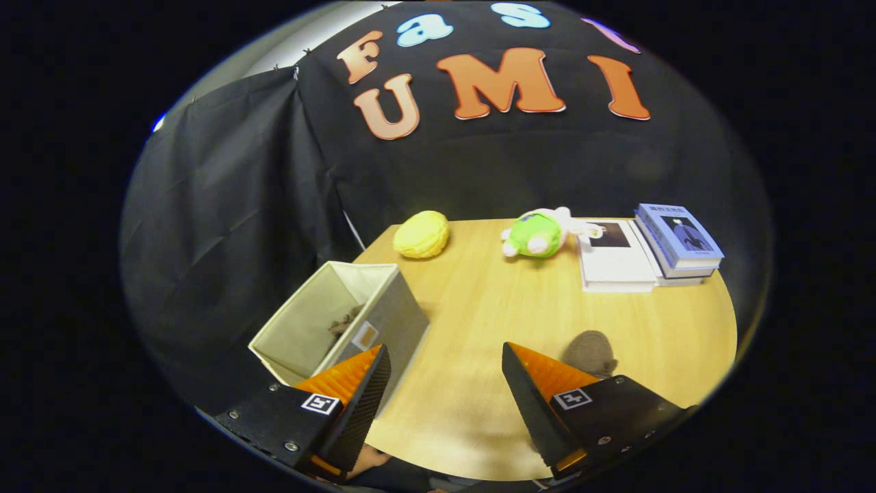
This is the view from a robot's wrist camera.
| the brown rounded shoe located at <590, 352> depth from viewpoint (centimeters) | 23.2 |
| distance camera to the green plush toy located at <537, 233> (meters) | 0.424 |
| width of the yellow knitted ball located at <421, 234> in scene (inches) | 5.9 |
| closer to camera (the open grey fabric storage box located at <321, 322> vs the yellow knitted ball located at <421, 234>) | open grey fabric storage box |
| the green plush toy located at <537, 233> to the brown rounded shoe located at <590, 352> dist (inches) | 11.0 |
